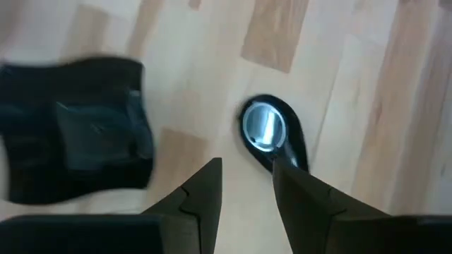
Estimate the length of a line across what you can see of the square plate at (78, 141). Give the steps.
Actual span ≈ 8.7 cm
Edge pixels: (71, 62), (81, 195)
Apparent span = √((81 - 71)² + (195 - 62)²) = 133 px
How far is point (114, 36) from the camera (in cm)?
17.8
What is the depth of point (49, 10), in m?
0.171
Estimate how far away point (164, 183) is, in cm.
18.2
